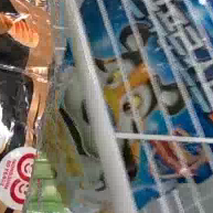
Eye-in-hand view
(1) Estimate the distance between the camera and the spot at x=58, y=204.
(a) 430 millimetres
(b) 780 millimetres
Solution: (b) 780 millimetres
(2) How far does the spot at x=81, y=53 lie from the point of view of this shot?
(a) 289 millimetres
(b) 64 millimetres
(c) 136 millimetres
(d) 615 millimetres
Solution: (a) 289 millimetres
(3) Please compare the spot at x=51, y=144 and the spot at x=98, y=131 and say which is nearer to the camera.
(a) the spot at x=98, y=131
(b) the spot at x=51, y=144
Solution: (a) the spot at x=98, y=131
